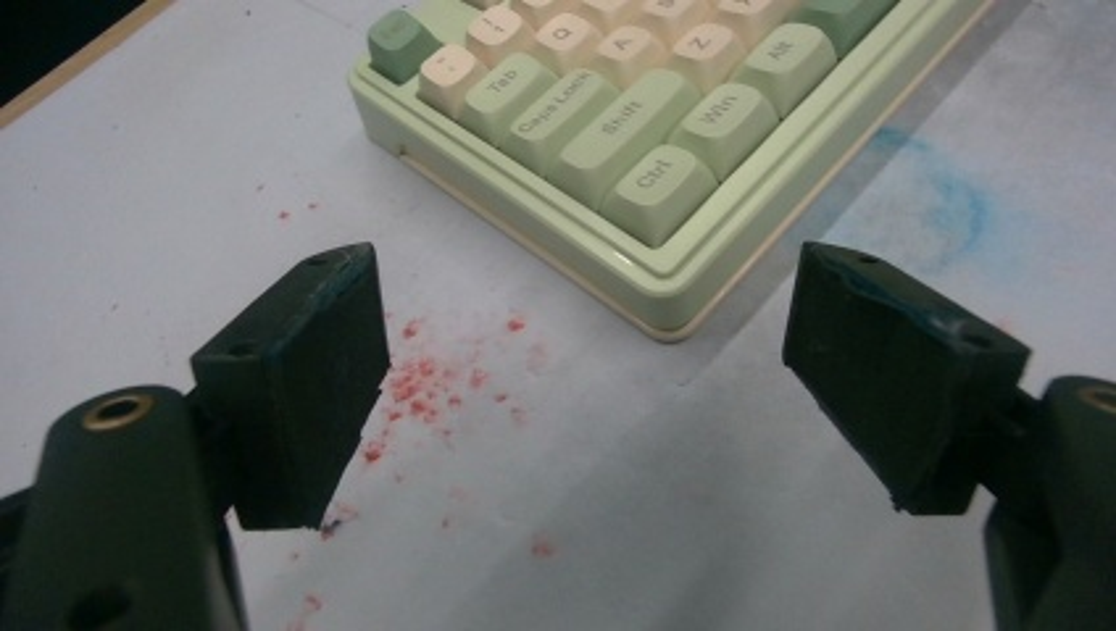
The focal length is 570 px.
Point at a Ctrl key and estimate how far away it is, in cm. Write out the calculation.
Position in the image: (656, 195)
Opposite edges: (624, 229), (694, 158)
Span in pixels = sqrt((694 - 624)^2 + (229 - 158)^2) = 100 px
True span: about 2.2 cm
Depth = focal length * true span / span in pixels = 570 * 2.2 / 100 = 12.5 cm
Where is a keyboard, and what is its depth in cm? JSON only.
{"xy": [638, 127], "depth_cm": 13.7}
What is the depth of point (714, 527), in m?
0.117
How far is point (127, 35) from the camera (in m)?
0.356
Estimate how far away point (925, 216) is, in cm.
13.8
